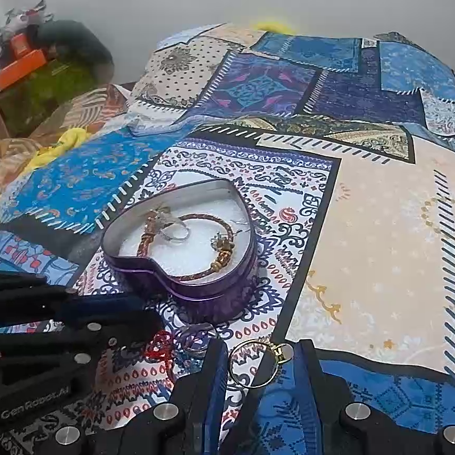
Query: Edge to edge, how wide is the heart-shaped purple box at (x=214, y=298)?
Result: 3.4 in
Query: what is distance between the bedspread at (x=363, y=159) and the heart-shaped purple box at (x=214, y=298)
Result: 8.3 in
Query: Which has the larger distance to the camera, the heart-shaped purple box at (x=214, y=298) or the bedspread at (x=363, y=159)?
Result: the bedspread
